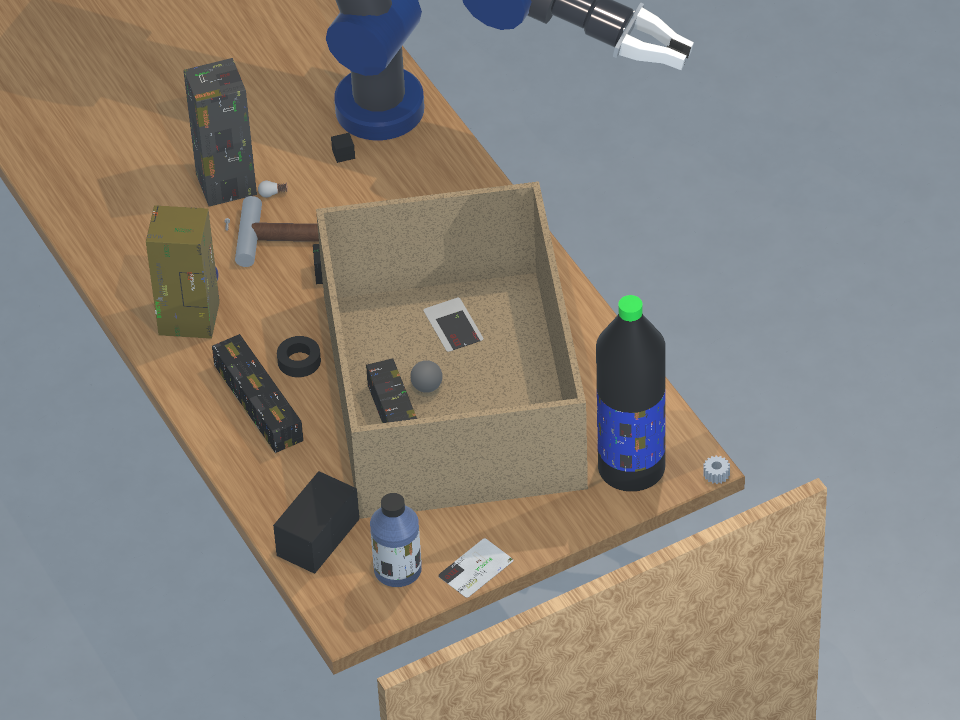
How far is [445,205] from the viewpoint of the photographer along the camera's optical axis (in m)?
5.30

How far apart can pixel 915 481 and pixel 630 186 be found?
764 millimetres

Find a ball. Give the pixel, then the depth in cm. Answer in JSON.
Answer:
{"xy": [426, 376], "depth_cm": 525.5}

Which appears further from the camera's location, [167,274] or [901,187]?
[901,187]

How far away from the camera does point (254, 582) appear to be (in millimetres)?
5939

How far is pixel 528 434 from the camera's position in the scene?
16.637 feet

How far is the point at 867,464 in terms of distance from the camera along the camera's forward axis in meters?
6.05

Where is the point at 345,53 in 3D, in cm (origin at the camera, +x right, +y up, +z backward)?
(-18.7, 42.5, -551.5)

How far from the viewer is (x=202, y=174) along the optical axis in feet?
18.08

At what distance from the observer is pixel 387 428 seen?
502.4 centimetres

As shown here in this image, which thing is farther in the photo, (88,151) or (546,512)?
(88,151)

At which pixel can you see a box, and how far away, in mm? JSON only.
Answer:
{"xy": [220, 131], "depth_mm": 5437}

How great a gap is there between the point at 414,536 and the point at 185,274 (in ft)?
1.73

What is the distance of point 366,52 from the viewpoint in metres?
5.49

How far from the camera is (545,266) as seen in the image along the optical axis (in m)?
5.27

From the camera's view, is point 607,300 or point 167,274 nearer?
point 167,274

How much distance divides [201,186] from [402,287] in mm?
349

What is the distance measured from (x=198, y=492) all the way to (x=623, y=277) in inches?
30.96

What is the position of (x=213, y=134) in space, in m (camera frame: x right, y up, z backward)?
(-0.365, 0.308, -5.437)
